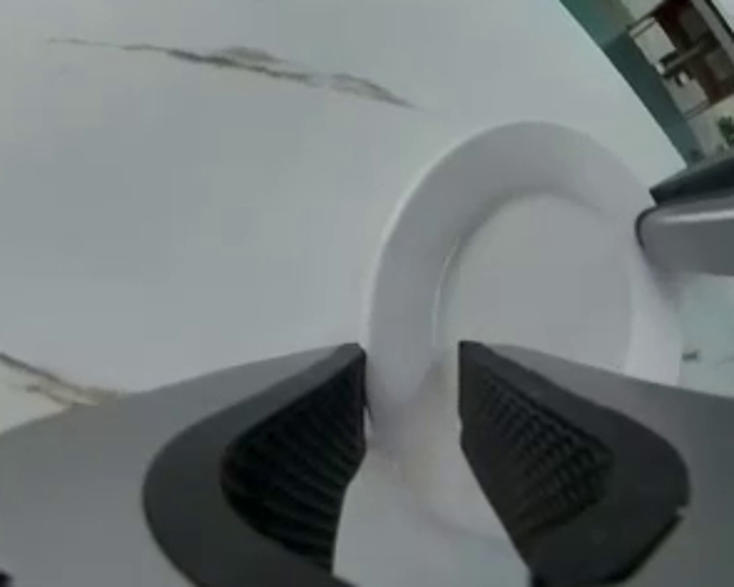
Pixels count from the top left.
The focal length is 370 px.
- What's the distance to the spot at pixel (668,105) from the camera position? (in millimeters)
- 1364 millimeters
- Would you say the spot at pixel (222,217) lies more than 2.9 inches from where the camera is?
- yes
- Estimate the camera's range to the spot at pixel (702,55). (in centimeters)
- 109.7 centimeters
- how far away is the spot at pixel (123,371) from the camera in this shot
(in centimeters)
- 11.0 centimeters
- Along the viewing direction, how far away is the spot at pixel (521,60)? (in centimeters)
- 15.2 centimeters
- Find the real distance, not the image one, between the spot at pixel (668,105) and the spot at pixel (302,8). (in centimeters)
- 212.5 centimeters
